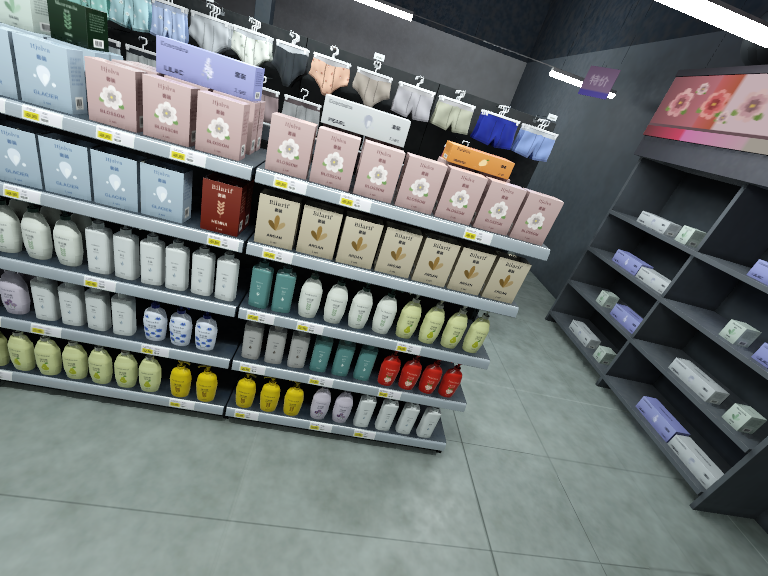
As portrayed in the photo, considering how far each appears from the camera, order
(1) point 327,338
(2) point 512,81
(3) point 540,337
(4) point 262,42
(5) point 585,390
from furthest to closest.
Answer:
(2) point 512,81, (3) point 540,337, (5) point 585,390, (4) point 262,42, (1) point 327,338

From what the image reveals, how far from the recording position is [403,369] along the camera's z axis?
1.823 metres

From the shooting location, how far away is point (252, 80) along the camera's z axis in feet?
4.345

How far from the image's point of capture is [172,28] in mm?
2327

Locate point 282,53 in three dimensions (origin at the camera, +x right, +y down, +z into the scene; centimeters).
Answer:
(-67.3, -155.5, 241.0)

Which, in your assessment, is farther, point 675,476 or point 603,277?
point 603,277

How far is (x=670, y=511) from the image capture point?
2.237 metres

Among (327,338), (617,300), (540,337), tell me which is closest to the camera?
(327,338)

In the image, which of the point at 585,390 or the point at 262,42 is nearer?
the point at 262,42

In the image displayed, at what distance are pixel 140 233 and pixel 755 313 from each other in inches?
157.65

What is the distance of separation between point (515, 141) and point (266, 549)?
9.818 feet

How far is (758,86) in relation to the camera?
2.405m

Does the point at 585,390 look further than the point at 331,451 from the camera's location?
Yes

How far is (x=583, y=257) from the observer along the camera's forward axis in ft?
12.534

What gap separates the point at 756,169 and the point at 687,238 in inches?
23.79

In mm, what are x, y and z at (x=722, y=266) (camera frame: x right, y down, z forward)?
(2274, -144, 2441)

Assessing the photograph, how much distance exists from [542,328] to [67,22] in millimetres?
4146

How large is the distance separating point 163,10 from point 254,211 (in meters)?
1.672

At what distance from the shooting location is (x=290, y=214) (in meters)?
1.401

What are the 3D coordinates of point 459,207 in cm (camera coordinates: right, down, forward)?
(29.5, -31.4, 142.0)

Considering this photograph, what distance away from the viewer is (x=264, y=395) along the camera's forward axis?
181.3 cm

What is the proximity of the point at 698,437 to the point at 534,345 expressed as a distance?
135.0 cm

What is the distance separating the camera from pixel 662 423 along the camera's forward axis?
265.0 centimetres
